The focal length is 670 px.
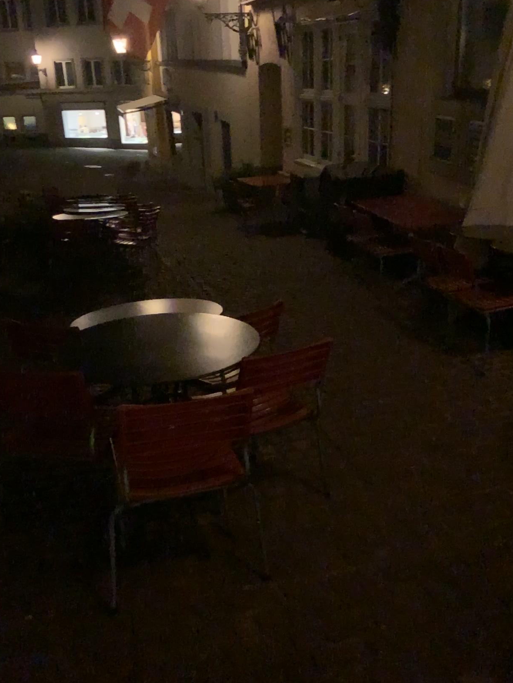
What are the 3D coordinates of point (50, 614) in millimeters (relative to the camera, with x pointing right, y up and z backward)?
(-680, -901, -2258)

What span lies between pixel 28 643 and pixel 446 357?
3119 mm

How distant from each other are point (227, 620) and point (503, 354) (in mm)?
2861

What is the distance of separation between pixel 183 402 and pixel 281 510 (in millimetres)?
971

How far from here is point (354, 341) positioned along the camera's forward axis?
483 cm

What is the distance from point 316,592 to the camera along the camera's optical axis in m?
2.33

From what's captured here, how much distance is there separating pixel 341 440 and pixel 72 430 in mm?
1420

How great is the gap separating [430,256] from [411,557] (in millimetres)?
2496

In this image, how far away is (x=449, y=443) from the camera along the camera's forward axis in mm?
3333

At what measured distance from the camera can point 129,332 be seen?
2766 millimetres

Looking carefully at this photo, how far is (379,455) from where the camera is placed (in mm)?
3263

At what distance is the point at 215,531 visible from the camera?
2.68m

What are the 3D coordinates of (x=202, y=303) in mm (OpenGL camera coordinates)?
(-252, 175, -3146)

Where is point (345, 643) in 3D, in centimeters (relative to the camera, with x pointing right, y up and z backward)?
(27, -93, -209)

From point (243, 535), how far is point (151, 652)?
673mm

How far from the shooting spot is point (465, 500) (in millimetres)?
2828

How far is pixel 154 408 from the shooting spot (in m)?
2.03

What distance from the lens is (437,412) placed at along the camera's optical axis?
12.1 feet
